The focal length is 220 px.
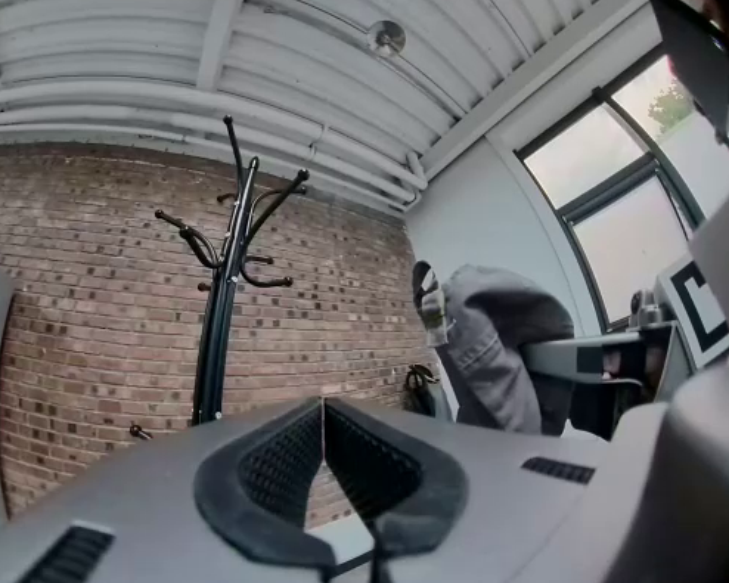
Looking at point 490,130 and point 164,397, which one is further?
point 490,130

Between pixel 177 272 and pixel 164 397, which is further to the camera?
pixel 177 272

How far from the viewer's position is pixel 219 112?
995 mm

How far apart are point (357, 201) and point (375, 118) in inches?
27.43

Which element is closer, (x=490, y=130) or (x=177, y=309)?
(x=177, y=309)

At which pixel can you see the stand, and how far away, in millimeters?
[220,304], 325 millimeters

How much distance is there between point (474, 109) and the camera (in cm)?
151.6

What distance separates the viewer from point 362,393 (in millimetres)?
1244

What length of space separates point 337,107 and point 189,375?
1.909 metres

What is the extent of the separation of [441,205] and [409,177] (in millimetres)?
460

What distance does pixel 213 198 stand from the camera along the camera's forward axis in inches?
41.00

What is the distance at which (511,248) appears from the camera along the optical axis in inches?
58.02

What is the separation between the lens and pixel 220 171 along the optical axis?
1.132 meters

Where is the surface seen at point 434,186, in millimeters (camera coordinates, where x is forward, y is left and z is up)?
(2028, -690, 993)

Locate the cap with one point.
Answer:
[427,295]

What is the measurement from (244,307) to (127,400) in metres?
0.660

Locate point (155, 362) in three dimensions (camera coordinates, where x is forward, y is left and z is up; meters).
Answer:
(0.633, 0.828, -0.292)

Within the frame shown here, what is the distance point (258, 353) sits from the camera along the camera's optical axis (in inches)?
37.20

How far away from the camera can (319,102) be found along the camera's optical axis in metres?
1.290
